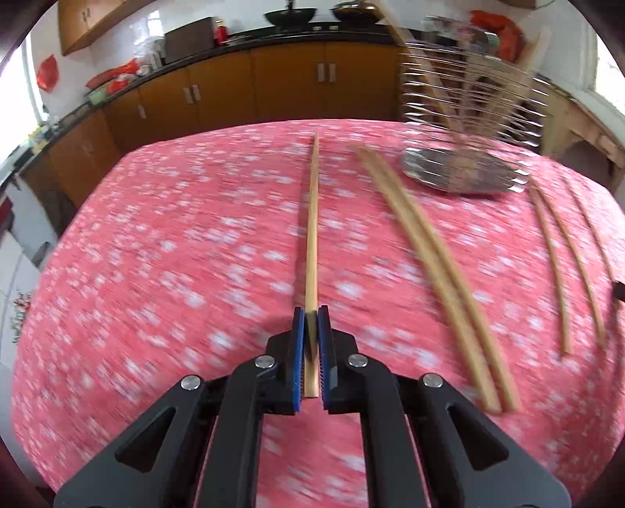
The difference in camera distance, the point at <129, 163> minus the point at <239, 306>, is 0.145 meters.
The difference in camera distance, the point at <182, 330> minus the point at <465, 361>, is 0.021 meters.
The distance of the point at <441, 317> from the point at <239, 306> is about 0.118 meters.
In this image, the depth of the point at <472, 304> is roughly 0.120 meters.
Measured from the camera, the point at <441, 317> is 0.122 meters away.
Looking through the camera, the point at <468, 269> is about 0.140 meters away.
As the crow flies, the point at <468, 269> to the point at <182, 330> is 0.189 meters.
